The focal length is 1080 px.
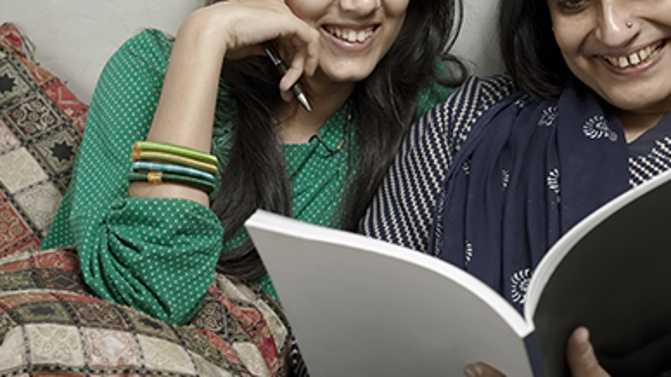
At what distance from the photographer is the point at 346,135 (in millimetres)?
1723

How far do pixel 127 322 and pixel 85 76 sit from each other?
863 mm

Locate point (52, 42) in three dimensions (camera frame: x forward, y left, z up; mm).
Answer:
(2094, 551, 285)

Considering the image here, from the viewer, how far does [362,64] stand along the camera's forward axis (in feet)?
5.39

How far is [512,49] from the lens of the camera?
165cm

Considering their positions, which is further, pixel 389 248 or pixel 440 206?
pixel 440 206

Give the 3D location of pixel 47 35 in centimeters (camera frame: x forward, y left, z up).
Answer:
(209, 56, 30)

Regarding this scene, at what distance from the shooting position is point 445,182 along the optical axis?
1.56 m

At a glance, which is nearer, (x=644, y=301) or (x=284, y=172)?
(x=644, y=301)

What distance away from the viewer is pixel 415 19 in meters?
1.76

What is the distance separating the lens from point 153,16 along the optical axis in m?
2.04

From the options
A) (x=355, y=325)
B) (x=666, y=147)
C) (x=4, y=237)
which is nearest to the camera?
(x=355, y=325)

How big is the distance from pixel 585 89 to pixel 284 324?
1.85 feet

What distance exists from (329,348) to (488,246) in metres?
0.33

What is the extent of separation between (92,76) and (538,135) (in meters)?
0.96

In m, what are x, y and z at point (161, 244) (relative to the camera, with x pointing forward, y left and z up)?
(1.46, 0.24, -0.08)

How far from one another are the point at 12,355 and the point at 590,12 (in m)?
0.87

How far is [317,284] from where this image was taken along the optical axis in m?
1.14

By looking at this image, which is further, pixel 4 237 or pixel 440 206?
pixel 4 237

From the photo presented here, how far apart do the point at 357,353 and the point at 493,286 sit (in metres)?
0.29

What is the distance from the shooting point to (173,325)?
1.44 meters

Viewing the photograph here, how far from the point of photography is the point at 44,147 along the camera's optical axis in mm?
1918

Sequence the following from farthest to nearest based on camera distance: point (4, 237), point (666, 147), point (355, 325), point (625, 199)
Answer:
point (4, 237) → point (666, 147) → point (355, 325) → point (625, 199)
